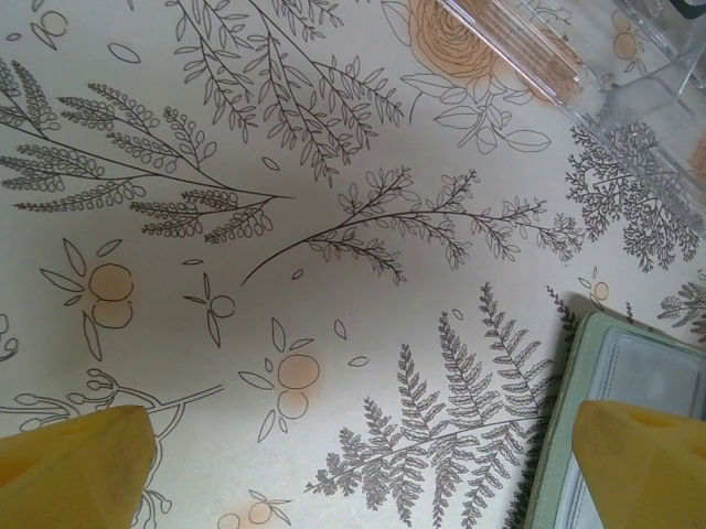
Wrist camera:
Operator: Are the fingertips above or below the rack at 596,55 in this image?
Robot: In the image, the fingertips are below the rack at 596,55.
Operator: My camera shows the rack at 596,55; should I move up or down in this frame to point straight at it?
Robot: Up.
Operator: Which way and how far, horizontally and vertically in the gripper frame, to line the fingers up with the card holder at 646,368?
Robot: It's 11.3 cm to the right and 3.8 cm down in the gripper's frame.
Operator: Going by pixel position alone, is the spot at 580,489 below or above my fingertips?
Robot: The spot at 580,489 appears below the fingertips in the shot.
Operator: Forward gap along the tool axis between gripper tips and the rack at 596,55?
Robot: 12.1 cm or so.
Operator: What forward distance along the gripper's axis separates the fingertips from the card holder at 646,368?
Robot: Approx. 6.4 cm.
